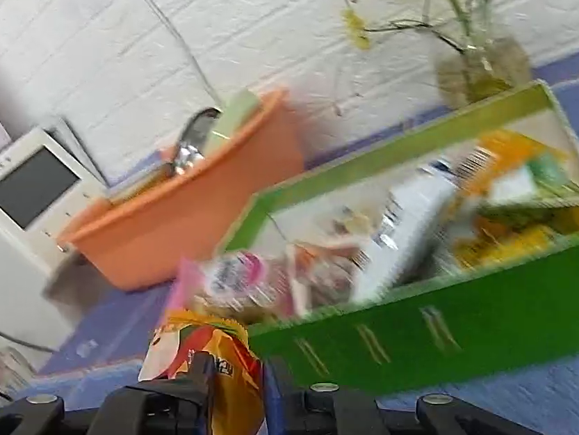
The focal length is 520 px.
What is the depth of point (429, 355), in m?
0.25
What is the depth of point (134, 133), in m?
0.86
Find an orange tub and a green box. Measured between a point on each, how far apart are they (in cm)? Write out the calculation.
Orange tub: at (195, 201), depth: about 53.7 cm
Green box: at (445, 340), depth: about 23.6 cm
Offset across the image: about 17.1 cm
Depth offset = 53.7 - 23.6 = 30.1 cm
Distance = sqrt(offset across the image^2 + depth offset^2) = sqrt(17.1^2 + 30.1^2) = 34.6 cm
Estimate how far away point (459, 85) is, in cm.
50.8
